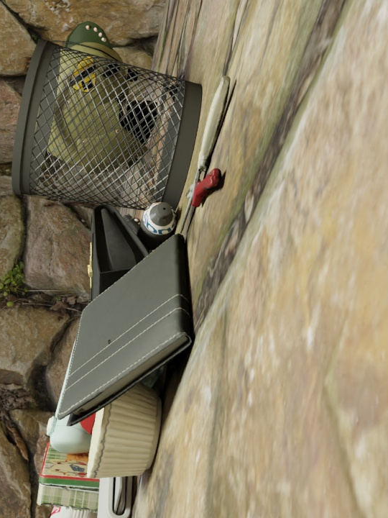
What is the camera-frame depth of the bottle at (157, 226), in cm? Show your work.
Edges: (138, 237), (173, 209)
Real size across the view ≈ 6.0 cm
Apparent size = √((173 − 138)² + (237 − 209)²) = 45 px
Focal length ≈ 660 px
Depth = focal length × real size ÷ apparent size = 660 × 6.0 ÷ 45 = 88.0 cm
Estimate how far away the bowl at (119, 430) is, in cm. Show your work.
Edges: (137, 383), (137, 476)
Real size across the view ≈ 9.9 cm
Apparent size = 476 − 383 = 93 px
Depth = focal length × real size ÷ apparent size = 660 × 9.9 ÷ 93 = 70.3 cm
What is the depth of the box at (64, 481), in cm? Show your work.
Edges: (38, 474), (99, 481)
Real size across the view ≈ 9.2 cm
Apparent size = √((99 − 38)² + (481 − 474)²) = 61 px
Depth = focal length × real size ÷ apparent size = 660 × 9.2 ÷ 61 = 99.5 cm
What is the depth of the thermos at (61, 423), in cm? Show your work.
Edges: (63, 381), (88, 452)
Real size across the view ≈ 11.9 cm
Apparent size = √((88 − 63)² + (452 − 381)²) = 75 px
Depth = focal length × real size ÷ apparent size = 660 × 11.9 ÷ 75 = 104.7 cm
